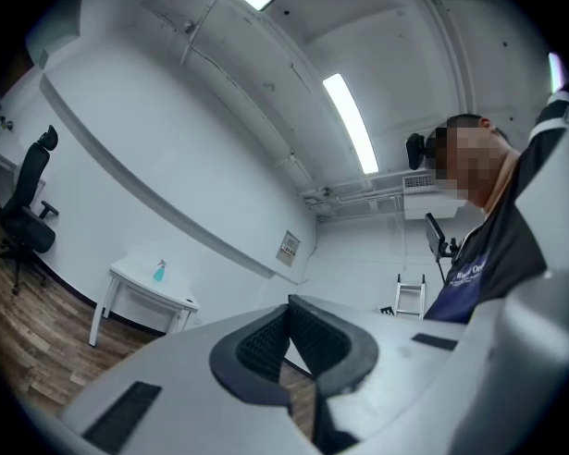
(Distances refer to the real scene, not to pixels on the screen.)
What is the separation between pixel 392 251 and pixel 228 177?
2723 mm

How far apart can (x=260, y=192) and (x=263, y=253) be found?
917mm

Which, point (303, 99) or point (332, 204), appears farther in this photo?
point (332, 204)

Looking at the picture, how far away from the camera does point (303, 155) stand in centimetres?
222.4

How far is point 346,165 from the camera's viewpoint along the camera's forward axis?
82.15 inches

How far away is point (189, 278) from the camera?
4.594 feet

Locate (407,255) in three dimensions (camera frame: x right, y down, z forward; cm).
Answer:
(192.8, 44.3, 174.8)

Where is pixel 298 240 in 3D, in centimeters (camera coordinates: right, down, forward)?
(26.7, 25.9, 265.9)

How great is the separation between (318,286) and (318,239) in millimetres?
1063

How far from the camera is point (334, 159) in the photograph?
208.4cm

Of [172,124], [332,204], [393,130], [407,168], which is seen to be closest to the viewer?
[172,124]

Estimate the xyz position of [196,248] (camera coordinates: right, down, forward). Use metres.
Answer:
(-1.044, 0.248, 1.494)

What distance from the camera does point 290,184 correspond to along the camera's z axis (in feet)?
8.401

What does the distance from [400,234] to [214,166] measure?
301.5 cm

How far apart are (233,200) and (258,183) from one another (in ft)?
1.667

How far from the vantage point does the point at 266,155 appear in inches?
85.11

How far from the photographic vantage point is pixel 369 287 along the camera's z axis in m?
1.851

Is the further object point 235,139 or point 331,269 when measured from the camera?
point 331,269

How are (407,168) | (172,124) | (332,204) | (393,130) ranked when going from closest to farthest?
(172,124)
(393,130)
(407,168)
(332,204)

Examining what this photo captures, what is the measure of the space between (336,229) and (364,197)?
907mm

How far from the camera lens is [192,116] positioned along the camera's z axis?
127.4cm

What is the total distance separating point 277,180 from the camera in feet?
7.585
